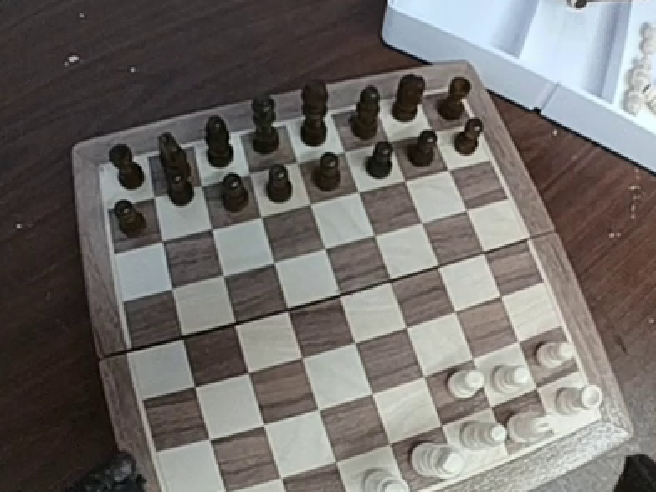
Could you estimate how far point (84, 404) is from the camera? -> Around 0.313m.
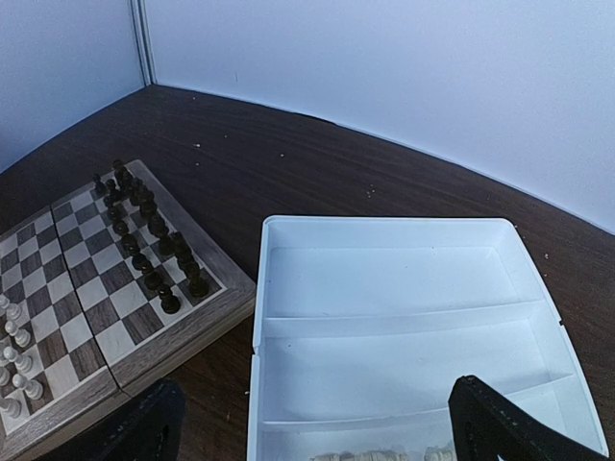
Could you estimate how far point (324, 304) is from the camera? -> Around 0.285m.
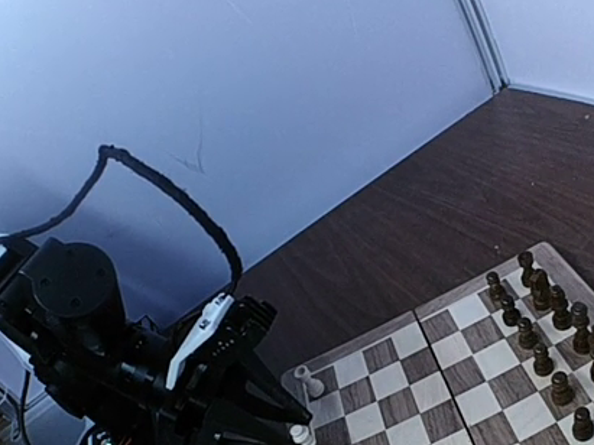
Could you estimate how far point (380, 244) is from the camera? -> Around 0.594m.
